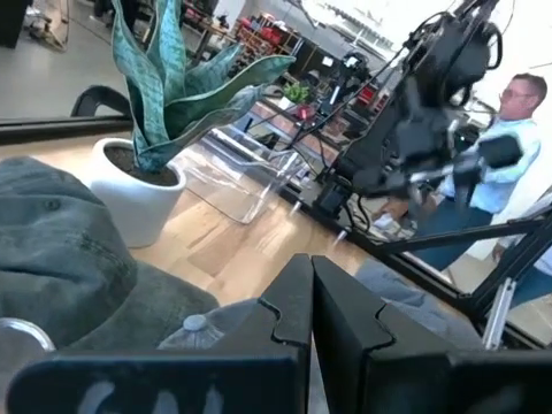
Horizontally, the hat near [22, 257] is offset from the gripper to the left.
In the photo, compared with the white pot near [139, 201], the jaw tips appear lower.
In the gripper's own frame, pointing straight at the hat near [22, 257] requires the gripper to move down.
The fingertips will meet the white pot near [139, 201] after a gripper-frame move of 15 cm left, 6 cm down and 24 cm forward.
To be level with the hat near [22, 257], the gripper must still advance 11 cm.
